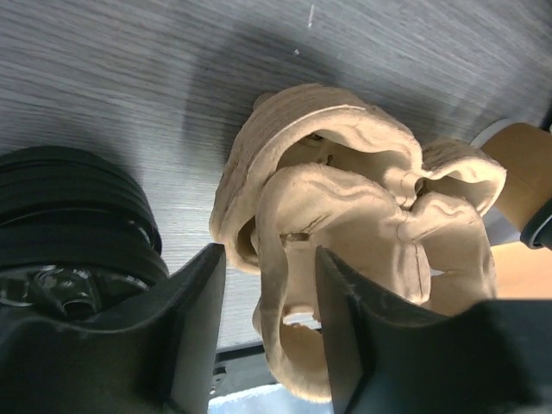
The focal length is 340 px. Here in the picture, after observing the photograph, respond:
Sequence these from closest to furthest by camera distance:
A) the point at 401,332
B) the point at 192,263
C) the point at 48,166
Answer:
the point at 401,332
the point at 192,263
the point at 48,166

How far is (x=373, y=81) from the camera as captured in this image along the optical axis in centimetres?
21.4

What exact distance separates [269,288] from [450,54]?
203 mm

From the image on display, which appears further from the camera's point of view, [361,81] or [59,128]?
[361,81]

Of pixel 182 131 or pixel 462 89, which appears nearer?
pixel 182 131

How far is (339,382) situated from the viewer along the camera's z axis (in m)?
0.095

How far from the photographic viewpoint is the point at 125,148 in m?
0.179

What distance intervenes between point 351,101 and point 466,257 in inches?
7.09

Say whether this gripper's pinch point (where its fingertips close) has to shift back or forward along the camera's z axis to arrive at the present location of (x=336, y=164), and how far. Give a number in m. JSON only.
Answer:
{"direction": "forward", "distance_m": 0.055}

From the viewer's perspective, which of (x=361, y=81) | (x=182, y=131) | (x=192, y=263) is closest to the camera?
(x=192, y=263)

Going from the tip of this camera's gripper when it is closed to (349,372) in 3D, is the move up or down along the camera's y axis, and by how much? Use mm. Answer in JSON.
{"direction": "down", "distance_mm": 22}

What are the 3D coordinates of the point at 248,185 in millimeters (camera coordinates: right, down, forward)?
(-12, -10, 144)

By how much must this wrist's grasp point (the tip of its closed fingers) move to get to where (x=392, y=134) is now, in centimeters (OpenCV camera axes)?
(5.8, -5.3, 1.0)

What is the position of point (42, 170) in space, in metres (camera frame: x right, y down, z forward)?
(-0.096, -0.016, 0.138)

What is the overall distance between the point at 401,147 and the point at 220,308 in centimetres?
11.6

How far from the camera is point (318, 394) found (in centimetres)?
13.7

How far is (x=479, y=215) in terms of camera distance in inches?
10.28

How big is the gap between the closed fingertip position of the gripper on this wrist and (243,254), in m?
0.028

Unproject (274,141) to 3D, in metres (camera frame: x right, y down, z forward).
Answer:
(-0.001, -0.027, 0.136)

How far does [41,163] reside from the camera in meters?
0.142

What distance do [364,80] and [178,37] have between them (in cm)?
11.6

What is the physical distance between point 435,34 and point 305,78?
9.1 centimetres

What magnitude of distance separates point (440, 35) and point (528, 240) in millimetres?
173

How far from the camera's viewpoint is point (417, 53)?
0.213 meters

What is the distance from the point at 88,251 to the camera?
0.400 ft

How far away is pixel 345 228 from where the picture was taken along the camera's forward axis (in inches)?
7.94

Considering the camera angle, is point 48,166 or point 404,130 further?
point 404,130
